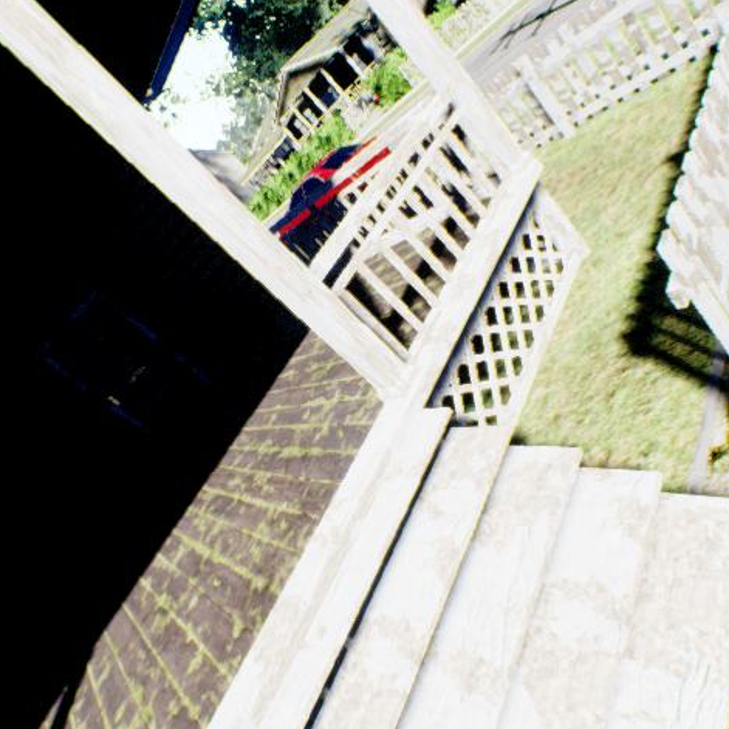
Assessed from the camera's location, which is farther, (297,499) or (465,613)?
(297,499)

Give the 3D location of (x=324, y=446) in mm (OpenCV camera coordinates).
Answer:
(-327, 627, 3817)

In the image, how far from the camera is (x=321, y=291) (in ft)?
10.0

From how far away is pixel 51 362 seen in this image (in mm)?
6319

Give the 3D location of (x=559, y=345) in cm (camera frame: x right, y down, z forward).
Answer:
(162, -16, 432)

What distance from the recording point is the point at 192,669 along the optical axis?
3.07 meters

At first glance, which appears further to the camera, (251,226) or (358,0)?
(358,0)

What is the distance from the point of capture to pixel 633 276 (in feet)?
14.0

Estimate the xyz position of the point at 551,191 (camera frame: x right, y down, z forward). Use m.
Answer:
(2.31, -2.18, 6.36)

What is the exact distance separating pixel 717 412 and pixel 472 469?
1435 mm

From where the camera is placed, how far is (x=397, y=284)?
5058 mm

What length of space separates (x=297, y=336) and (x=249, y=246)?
3559 millimetres

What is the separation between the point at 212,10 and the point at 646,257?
76.4 metres

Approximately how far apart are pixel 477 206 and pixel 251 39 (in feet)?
255

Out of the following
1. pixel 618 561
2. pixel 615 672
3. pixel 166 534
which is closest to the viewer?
pixel 615 672

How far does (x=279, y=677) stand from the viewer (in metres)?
2.48

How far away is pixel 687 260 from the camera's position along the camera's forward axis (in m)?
2.31

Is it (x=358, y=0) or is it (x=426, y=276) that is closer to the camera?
(x=426, y=276)

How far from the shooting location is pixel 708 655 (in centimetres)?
215

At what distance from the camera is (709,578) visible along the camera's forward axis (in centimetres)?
233

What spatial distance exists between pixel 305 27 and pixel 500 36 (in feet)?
210

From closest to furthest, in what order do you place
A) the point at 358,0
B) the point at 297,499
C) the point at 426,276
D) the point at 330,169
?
1. the point at 297,499
2. the point at 426,276
3. the point at 330,169
4. the point at 358,0

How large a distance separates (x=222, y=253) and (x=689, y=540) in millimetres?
7250
